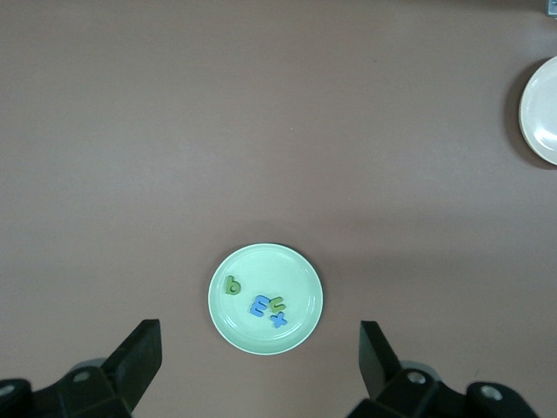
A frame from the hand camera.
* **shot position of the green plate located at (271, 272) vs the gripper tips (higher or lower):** higher
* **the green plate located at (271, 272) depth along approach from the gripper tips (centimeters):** 43.7
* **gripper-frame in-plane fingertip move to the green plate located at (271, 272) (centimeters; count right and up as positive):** [-0.7, -8.3]
